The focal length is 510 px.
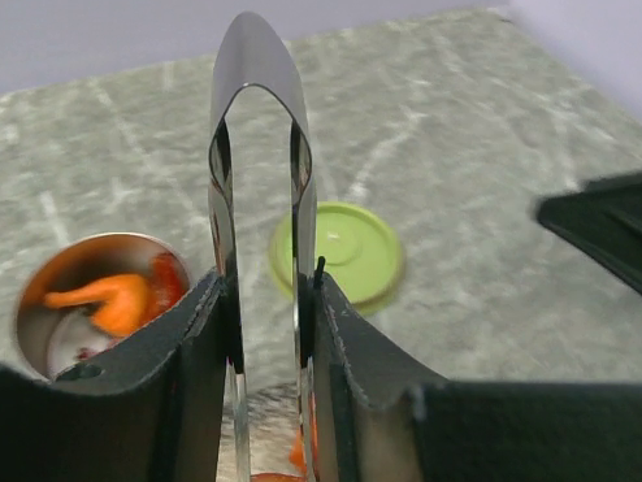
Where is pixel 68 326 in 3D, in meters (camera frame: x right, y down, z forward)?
(-0.183, 0.062, 0.359)

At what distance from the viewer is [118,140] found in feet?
1.634

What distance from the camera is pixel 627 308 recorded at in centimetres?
43.8

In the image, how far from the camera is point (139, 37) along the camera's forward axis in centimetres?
55.6

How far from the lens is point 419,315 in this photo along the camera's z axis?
412 mm

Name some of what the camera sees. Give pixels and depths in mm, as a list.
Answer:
- tin (95,295): 348 mm

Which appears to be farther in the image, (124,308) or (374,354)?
(124,308)

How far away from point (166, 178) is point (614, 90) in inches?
22.95

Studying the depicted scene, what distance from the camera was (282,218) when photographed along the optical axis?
1.484 ft

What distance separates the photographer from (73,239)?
420mm

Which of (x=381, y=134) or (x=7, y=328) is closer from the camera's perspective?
(x=7, y=328)

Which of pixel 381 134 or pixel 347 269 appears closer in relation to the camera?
pixel 347 269

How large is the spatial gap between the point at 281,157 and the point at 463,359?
0.830ft

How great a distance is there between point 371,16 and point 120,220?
45.2cm

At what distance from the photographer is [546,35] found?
74.1 cm

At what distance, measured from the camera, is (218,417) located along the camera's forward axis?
11.4 cm

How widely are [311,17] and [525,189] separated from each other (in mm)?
345

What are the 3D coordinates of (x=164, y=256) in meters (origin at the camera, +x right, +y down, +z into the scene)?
(-0.107, 0.011, 0.344)
